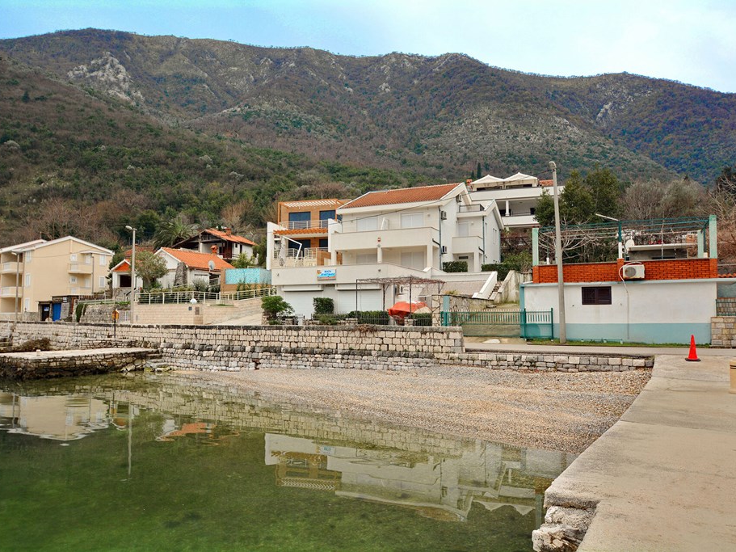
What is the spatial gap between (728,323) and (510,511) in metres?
18.6

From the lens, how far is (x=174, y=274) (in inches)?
2021

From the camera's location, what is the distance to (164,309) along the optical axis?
41212 mm

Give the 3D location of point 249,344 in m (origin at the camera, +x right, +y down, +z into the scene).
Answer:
(-6.71, 3.88, 29.54)

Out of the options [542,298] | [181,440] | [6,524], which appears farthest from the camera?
[542,298]

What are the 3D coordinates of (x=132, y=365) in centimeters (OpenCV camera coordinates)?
(-1382, 527, 3067)

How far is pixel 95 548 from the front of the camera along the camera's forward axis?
7083 millimetres

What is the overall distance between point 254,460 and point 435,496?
4.47 m

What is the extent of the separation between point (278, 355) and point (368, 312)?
5.75 metres

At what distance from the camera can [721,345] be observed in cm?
2168

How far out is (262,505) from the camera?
8709 mm

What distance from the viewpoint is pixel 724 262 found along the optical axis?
33.4 meters

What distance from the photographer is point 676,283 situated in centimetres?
2270

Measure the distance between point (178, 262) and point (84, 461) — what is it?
42.5 m

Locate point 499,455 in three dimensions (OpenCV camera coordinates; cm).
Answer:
(282, 384, 1126)

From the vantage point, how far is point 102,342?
1460 inches

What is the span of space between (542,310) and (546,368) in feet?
19.5

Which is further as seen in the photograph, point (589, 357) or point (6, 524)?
point (589, 357)

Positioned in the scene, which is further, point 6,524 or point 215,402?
point 215,402

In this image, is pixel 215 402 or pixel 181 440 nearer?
pixel 181 440

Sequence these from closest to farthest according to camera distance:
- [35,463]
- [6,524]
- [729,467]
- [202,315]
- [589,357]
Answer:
[729,467]
[6,524]
[35,463]
[589,357]
[202,315]

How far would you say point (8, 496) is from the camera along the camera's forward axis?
9.25 m

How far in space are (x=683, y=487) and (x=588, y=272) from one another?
20.0m
